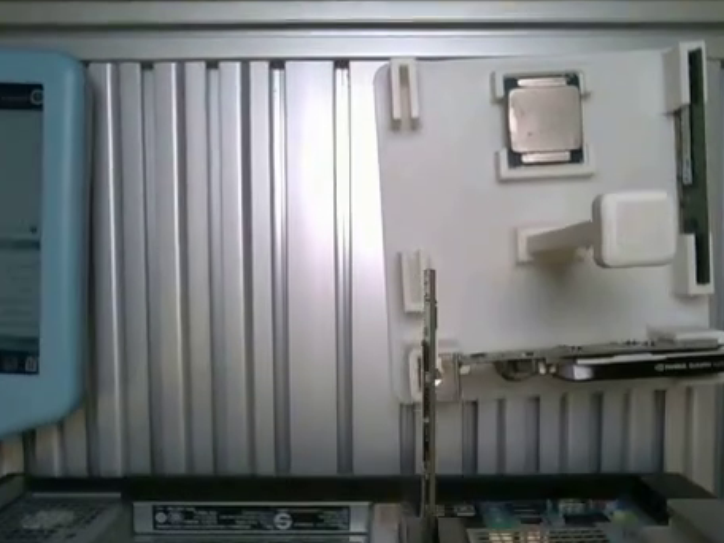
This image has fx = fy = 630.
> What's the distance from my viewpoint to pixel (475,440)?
Approximately 15.2 in.
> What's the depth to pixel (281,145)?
Approximately 15.4 in.
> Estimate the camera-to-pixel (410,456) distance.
Approximately 15.2 in.
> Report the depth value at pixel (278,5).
Approximately 15.4 in.
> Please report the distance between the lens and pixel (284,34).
Approximately 15.6 in.
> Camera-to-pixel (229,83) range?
Approximately 15.5 in.
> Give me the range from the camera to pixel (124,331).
Approximately 15.4 in.
